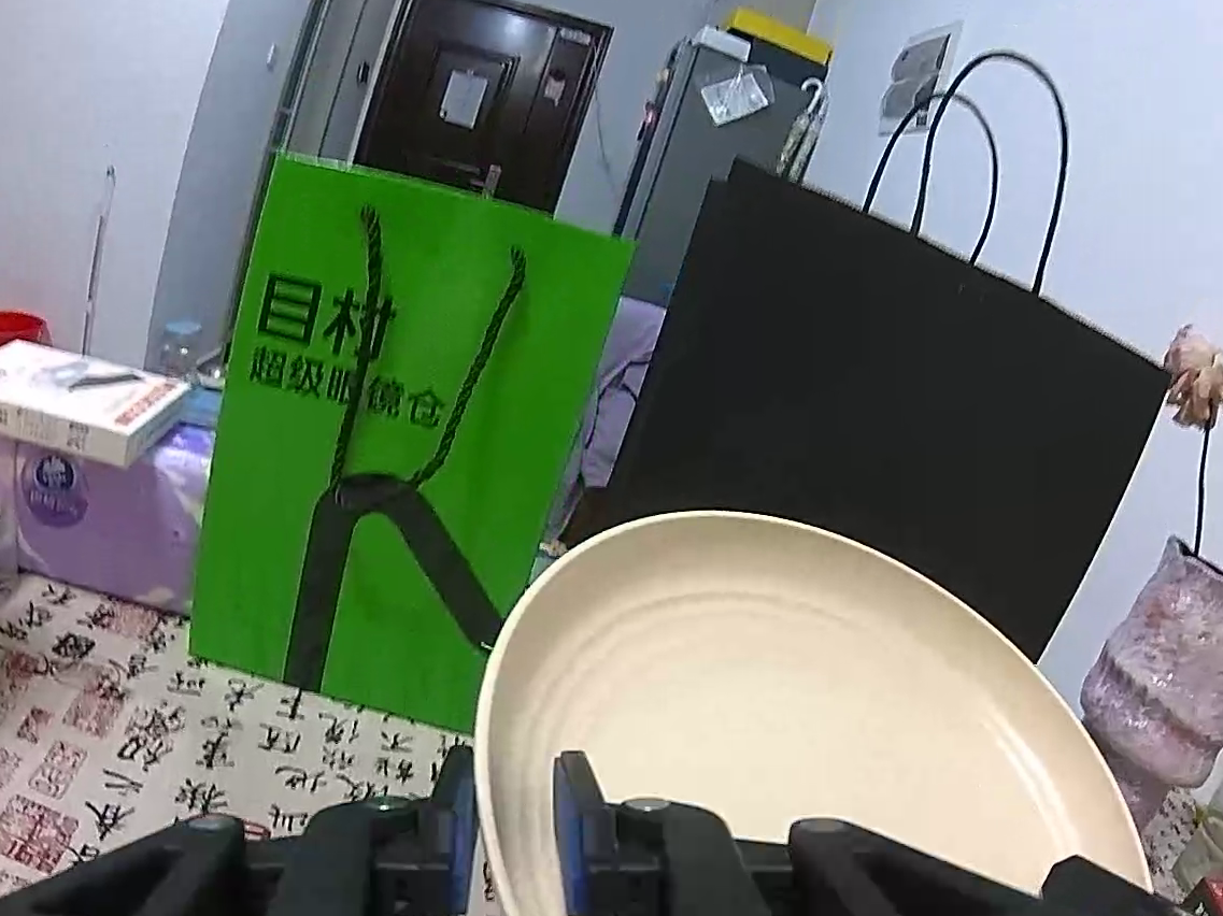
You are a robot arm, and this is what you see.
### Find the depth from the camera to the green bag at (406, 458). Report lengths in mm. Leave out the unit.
395

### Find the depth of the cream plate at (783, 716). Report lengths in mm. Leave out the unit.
221

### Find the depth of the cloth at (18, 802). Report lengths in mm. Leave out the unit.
306

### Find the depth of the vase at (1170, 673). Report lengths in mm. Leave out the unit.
439

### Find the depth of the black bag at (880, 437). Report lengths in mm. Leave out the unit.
370

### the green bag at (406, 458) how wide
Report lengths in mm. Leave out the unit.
177

